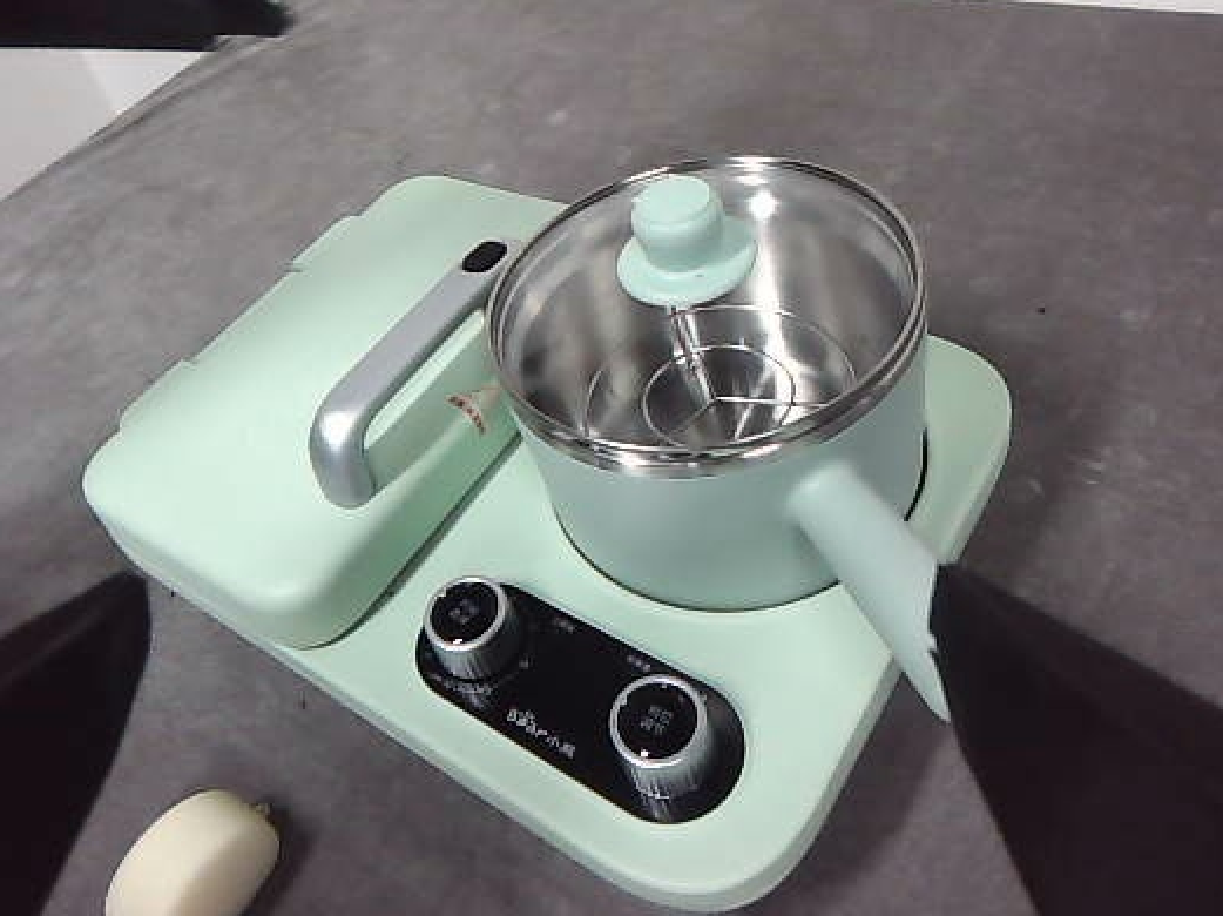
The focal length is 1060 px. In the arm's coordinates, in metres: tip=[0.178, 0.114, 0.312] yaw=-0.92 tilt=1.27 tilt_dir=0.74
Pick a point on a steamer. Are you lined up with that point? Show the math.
Steamer: at (707, 496)
Where the gripper would land, going straight down: below the picture
Error right in the picture ≈ 0.009 m
Error up in the picture ≈ 0.158 m
Picture right, in the arm's axes = (cos(yaw), sin(yaw)) = (cos(-0.92), sin(-0.92)) = (0.606, -0.796)
Picture up, in the arm's axes = (-sin(yaw), cos(yaw)) = (0.796, 0.606)
Move = error right × picture right + error up × picture up = 0.009 × (0.606, -0.796) + 0.158 × (0.796, 0.606) = (0.131, 0.089) m
Target = tip + move = (0.178, 0.114) + (0.131, 0.089) = (0.309, 0.203) m
Distance to move = √(0.131² + 0.089²) = 0.158 m
Lined up (within 0.02 m)? 0.158 ≥ 0.02, so no
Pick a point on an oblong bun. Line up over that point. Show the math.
Oblong bun: at (193, 858)
Where the gripper would land, going straight down: below the picture
Error right in the picture ≈ -0.203 m
Error up in the picture ≈ 0.108 m
Picture right, in the arm's axes = (cos(yaw), sin(yaw)) = (cos(-0.92), sin(-0.92)) = (0.606, -0.796)
Picture up, in the arm's axes = (-sin(yaw), cos(yaw)) = (0.796, 0.606)
Move = error right × picture right + error up × picture up = -0.203 × (0.606, -0.796) + 0.108 × (0.796, 0.606) = (-0.037, 0.227) m
Target = tip + move = (0.178, 0.114) + (-0.037, 0.227) = (0.141, 0.341) m
Distance to move = √((-0.037)² + 0.227²) = 0.230 m
Lined up already (within 0.02 m)? 0.230 ≥ 0.02, so no
